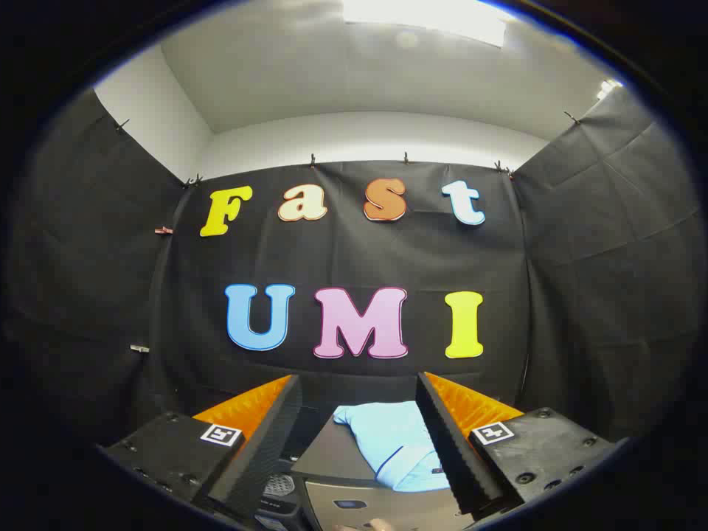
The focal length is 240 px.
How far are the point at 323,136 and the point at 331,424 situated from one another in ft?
7.22

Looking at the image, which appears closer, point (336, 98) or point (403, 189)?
point (403, 189)

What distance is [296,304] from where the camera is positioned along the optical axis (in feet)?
2.96

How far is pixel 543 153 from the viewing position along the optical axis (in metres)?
0.81

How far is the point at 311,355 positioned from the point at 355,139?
1857mm

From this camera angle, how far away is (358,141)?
174.8 centimetres

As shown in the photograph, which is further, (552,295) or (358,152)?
(358,152)

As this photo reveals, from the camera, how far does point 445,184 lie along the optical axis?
3.549ft

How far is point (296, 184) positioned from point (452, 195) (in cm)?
76.9

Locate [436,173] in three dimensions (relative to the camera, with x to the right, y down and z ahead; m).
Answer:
(0.418, -0.548, 1.114)

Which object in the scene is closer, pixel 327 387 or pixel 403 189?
pixel 327 387

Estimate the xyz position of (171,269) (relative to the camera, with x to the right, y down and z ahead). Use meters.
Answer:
(-0.952, 0.011, 0.996)

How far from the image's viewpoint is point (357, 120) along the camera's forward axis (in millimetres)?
1888

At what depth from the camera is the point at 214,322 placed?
0.89 m

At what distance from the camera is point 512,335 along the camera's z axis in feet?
2.57

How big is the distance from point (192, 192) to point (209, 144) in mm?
1376

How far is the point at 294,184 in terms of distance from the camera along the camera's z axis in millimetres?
1143
